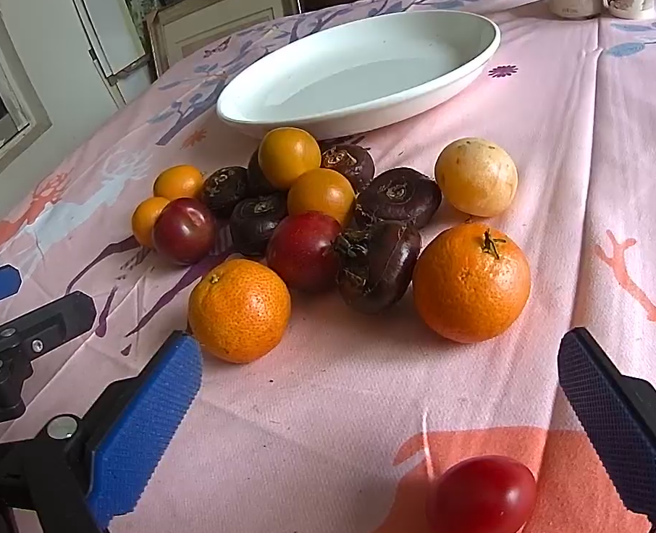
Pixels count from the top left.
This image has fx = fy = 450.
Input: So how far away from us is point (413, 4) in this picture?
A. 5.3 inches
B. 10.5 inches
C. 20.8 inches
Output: C
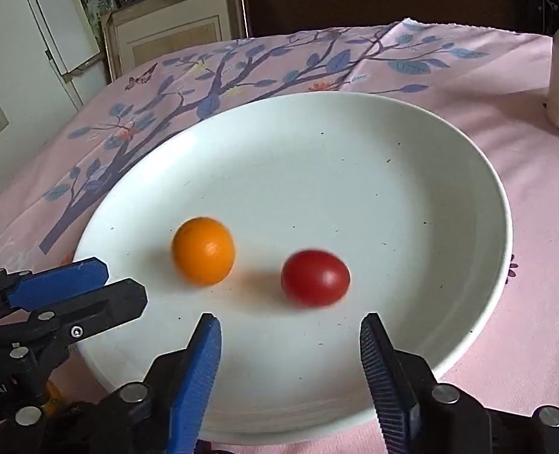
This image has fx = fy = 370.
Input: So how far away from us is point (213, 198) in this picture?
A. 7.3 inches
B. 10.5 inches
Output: B
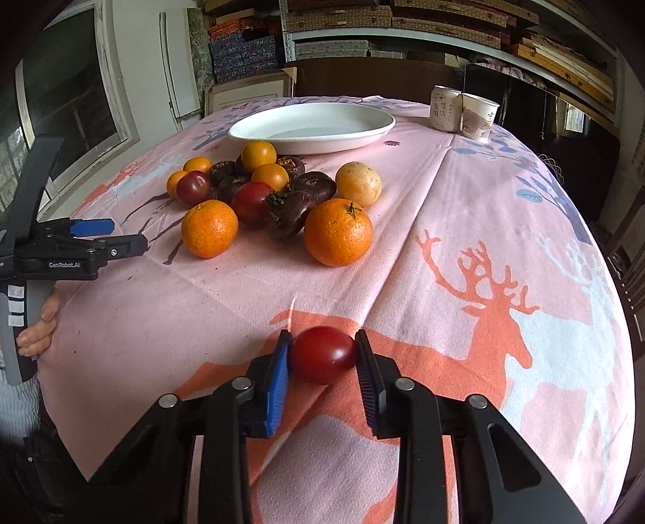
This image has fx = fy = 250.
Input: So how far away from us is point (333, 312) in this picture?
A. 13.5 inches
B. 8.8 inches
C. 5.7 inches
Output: C
